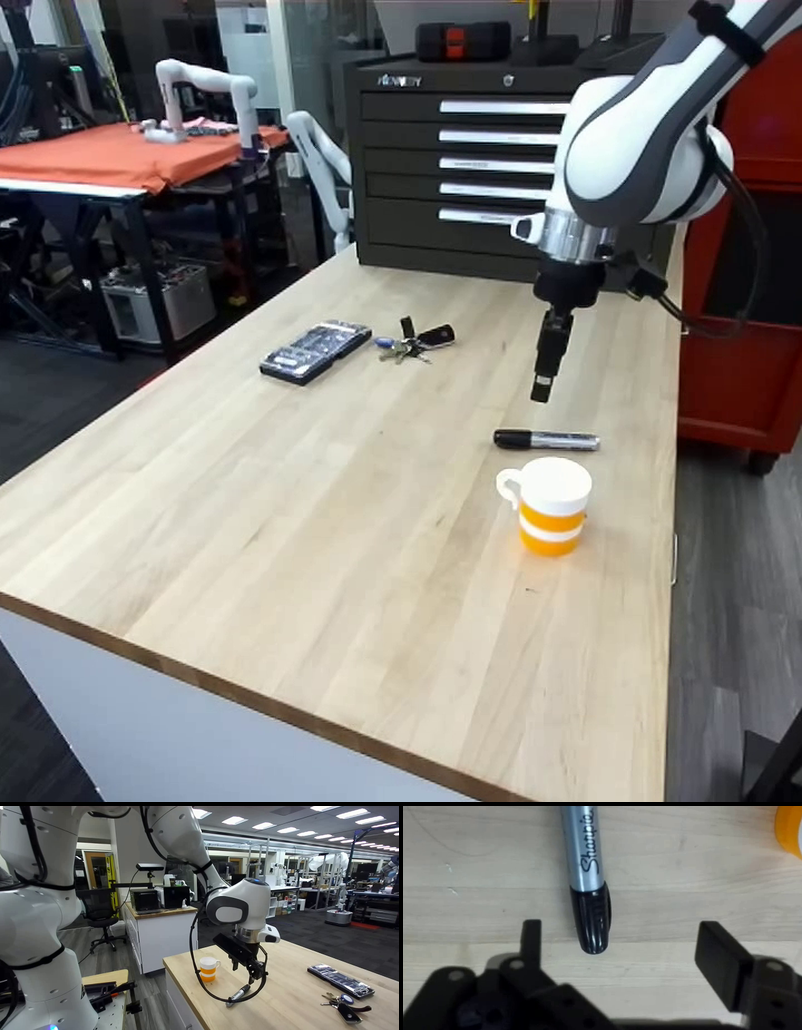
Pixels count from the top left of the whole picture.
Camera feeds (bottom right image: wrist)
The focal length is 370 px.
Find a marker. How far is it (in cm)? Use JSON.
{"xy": [581, 825], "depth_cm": 20.9}
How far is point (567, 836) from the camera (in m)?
0.216
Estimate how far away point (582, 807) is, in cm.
20.5
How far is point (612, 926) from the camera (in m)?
0.266
